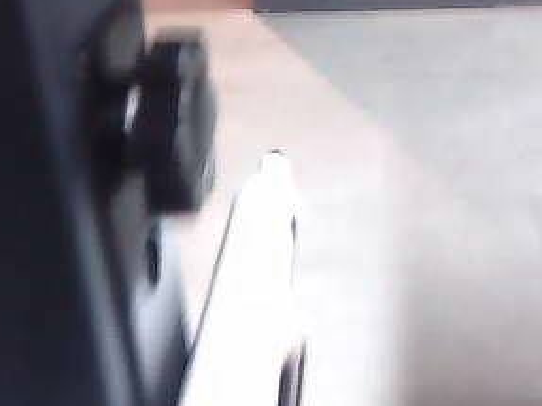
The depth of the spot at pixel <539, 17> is 8.2 ft.
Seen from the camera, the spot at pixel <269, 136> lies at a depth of 6.4 ft.
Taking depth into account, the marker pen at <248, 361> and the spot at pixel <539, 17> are 8.3 ft apart.
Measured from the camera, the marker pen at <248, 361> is 0.4 ft away.
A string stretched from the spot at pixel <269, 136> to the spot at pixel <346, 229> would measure 1.4 ft.
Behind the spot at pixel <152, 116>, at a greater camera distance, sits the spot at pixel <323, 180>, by 5.5 ft.
